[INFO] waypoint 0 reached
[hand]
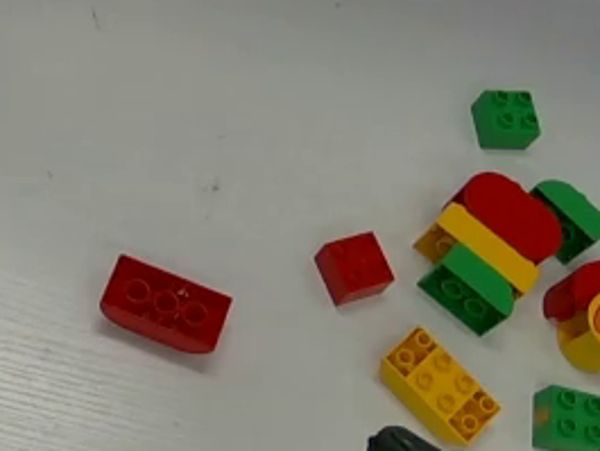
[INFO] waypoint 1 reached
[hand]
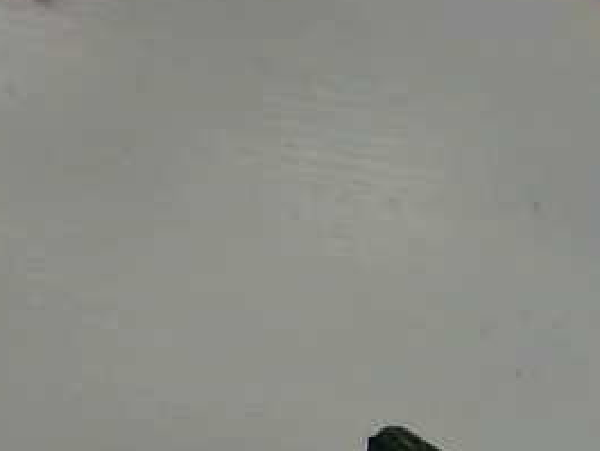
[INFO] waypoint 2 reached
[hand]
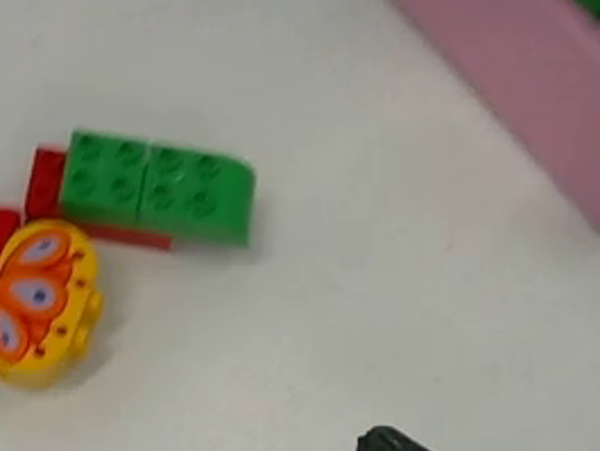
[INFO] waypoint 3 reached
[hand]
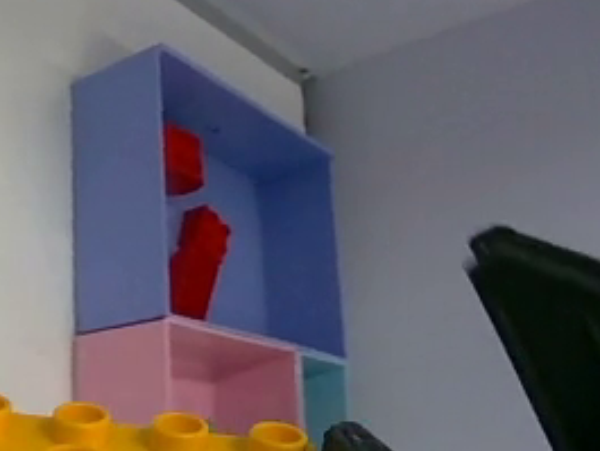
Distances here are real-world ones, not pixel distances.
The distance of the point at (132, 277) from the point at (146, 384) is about six centimetres.
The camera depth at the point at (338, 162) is eighty-nine centimetres.
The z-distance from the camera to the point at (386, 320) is eighty-three centimetres.
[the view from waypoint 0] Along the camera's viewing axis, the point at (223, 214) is fifty-one centimetres out.
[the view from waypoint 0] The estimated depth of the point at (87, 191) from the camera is forty-nine centimetres.
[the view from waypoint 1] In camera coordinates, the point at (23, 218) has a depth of thirty centimetres.
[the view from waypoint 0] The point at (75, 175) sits forty-nine centimetres from the camera.
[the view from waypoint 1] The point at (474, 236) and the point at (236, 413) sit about twelve centimetres from each other.
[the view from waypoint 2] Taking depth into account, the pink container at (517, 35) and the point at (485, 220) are eight centimetres apart.
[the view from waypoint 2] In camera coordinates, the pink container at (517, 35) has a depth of forty-one centimetres.
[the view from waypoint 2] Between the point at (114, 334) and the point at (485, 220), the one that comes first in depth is the point at (114, 334).
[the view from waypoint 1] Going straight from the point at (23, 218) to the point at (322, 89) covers twelve centimetres.
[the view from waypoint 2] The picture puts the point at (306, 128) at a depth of forty-two centimetres.
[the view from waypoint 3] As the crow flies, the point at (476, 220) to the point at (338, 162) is fifteen centimetres.
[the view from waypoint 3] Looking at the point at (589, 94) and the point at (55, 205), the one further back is the point at (589, 94).
